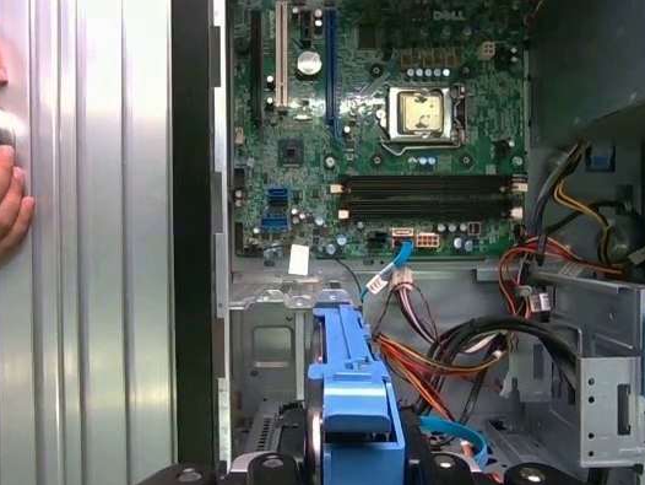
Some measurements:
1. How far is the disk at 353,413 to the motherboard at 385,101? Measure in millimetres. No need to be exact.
330
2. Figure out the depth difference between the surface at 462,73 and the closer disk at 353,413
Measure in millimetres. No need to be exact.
286
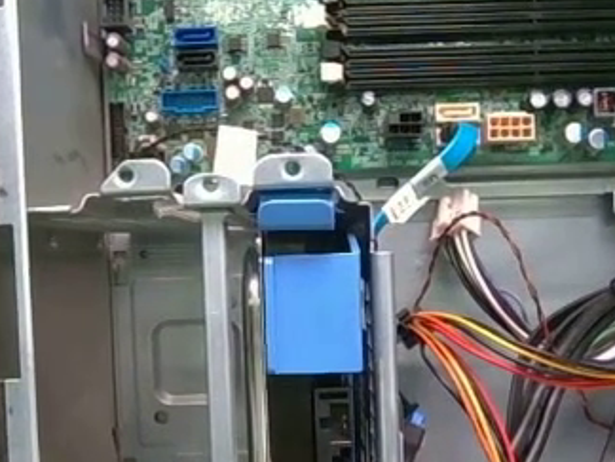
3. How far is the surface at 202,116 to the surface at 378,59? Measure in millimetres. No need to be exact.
75
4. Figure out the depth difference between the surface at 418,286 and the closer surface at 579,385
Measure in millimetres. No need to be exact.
70
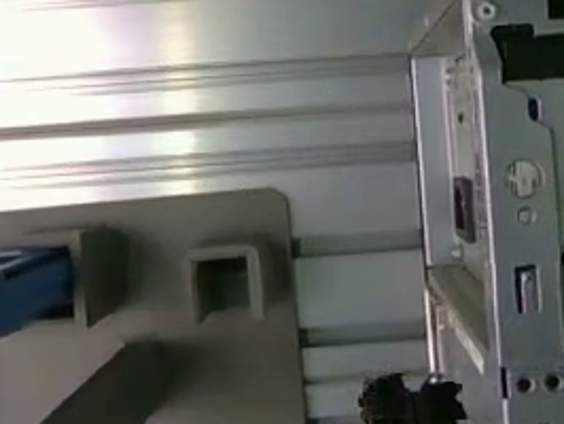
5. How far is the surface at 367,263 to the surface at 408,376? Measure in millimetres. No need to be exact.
53
